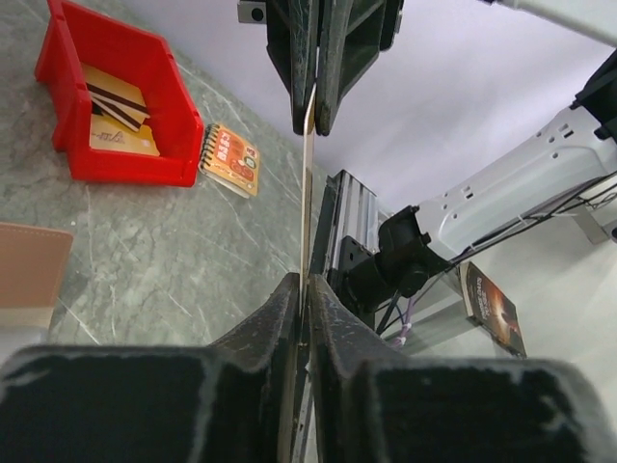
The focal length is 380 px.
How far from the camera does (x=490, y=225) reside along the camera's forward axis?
0.402 m

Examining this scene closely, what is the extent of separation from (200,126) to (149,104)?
104mm

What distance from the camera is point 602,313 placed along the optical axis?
102.5cm

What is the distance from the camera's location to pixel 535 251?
98.5 cm

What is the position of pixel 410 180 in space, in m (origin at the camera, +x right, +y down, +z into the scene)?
(0.205, -0.106, 0.755)

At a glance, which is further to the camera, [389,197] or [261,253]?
[389,197]

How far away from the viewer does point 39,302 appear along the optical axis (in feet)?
0.834

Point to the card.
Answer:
(307, 174)

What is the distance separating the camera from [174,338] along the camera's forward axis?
33.3cm

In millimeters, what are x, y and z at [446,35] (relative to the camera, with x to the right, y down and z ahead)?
(213, -304, 572)

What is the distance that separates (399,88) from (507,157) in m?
0.304

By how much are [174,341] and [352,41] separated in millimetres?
279

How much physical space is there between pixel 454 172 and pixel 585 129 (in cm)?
39.9

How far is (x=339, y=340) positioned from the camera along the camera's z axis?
0.082 meters

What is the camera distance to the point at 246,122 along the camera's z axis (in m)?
0.613

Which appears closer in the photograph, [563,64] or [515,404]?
[515,404]

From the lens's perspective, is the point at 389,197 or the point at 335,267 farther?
the point at 389,197

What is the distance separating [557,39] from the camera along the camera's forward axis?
555 mm
